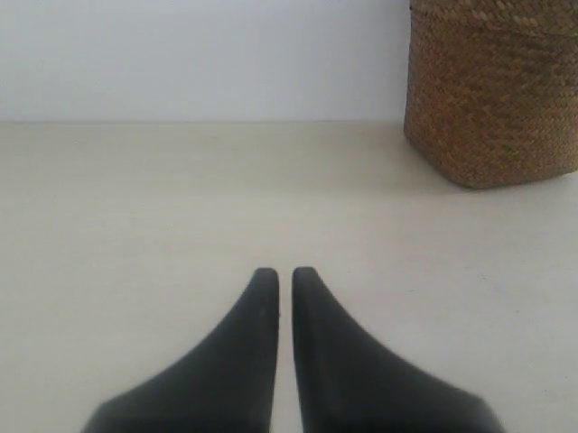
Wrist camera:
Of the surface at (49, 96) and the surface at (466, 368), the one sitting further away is the surface at (49, 96).
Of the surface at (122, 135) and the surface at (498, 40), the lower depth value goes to the surface at (498, 40).
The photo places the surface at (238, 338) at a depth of 8 cm.
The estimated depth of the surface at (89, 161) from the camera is 57 cm.
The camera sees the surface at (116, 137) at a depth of 63 cm.
